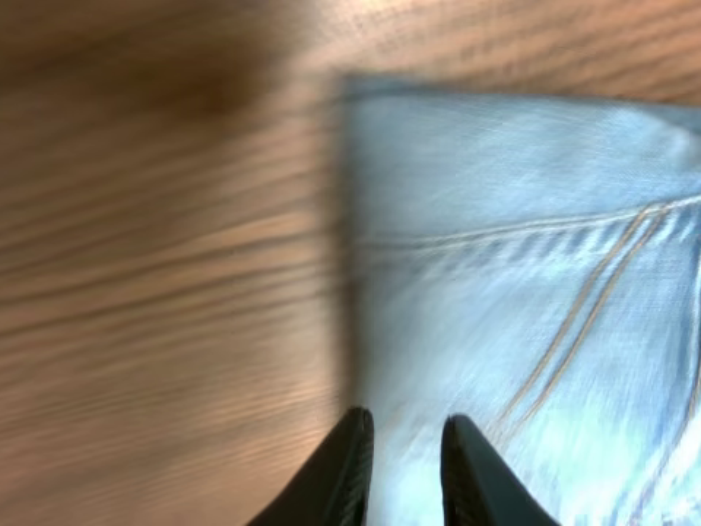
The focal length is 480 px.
Question: What's the offset between my fingertips and the jeans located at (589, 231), per axis of my own frame?
Answer: 6.8cm right, 0.5cm up and 9.5cm forward.

